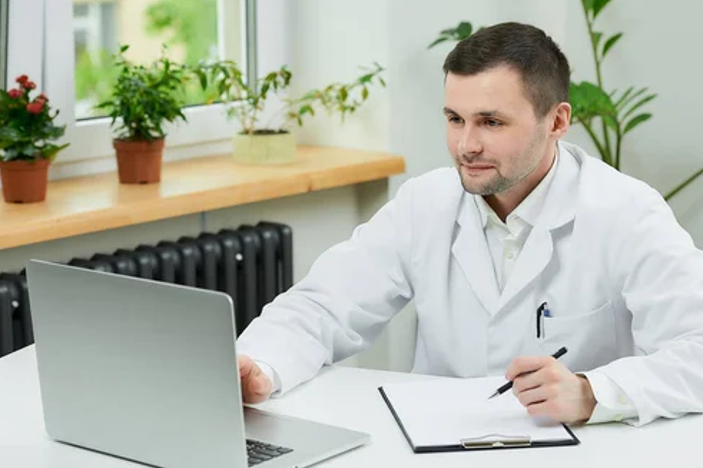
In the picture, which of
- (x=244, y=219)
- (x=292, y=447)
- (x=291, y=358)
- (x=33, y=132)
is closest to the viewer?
(x=292, y=447)

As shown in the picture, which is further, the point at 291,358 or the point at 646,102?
the point at 646,102

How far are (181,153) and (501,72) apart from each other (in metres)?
1.38

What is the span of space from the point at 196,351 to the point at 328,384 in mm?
477

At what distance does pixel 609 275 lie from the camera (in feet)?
6.58

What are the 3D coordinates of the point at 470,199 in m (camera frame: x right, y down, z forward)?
(0.20, -0.06, 2.13)

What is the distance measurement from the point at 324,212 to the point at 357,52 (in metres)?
0.42

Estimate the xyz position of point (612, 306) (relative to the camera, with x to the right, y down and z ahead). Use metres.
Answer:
(0.42, 0.12, 2.01)

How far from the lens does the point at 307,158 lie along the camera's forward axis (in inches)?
126

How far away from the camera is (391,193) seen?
10.7ft

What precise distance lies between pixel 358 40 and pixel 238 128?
0.39 m

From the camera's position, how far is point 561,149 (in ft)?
6.97

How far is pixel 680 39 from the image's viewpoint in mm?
3412

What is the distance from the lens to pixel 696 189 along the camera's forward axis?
3460 mm

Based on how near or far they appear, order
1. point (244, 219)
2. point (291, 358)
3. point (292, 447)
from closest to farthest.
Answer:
1. point (292, 447)
2. point (291, 358)
3. point (244, 219)

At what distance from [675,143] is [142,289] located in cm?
233

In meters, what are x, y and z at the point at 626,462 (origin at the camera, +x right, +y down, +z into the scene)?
(0.34, 0.28, 1.54)

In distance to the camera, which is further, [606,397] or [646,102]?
[646,102]

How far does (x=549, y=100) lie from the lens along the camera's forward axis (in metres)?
2.03

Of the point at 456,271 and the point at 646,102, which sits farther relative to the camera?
the point at 646,102

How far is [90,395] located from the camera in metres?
1.58

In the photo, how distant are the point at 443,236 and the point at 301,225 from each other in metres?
1.13

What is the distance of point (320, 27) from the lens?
332 centimetres
